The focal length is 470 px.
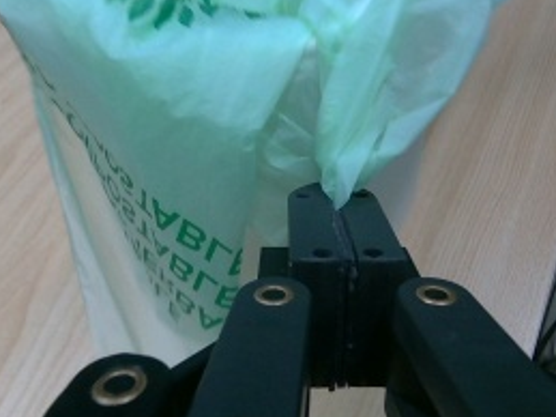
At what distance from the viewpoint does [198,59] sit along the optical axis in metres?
0.10

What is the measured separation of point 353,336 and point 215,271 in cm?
6.6

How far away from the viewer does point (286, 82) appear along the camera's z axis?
101 mm

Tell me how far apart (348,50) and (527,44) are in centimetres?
26.6

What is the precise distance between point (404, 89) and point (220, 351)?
0.274 feet

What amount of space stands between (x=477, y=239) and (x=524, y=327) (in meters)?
0.05

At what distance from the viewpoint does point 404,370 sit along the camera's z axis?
7.6cm

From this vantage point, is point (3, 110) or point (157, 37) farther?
point (3, 110)

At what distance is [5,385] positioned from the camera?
0.24 metres

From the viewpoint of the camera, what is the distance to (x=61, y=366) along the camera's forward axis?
0.780 feet

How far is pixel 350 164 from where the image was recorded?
4.51 inches

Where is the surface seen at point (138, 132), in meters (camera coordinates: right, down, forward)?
(-0.030, -0.017, 0.103)

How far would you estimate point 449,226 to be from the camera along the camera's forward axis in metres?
0.24

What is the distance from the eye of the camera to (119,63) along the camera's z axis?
0.10 meters

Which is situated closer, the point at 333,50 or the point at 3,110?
the point at 333,50

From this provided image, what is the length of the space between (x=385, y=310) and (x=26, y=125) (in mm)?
362

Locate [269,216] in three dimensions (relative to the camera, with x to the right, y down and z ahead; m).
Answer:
(-0.002, 0.002, 0.136)

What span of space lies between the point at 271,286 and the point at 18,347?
0.747 feet

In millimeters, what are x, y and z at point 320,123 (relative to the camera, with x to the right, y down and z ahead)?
(10, -20, 109)

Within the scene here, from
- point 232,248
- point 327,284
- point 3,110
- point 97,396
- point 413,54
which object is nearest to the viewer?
point 97,396

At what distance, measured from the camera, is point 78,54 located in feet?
0.35

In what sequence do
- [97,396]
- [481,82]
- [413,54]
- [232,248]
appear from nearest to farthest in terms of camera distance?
[97,396] < [413,54] < [232,248] < [481,82]

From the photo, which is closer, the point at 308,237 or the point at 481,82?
the point at 308,237
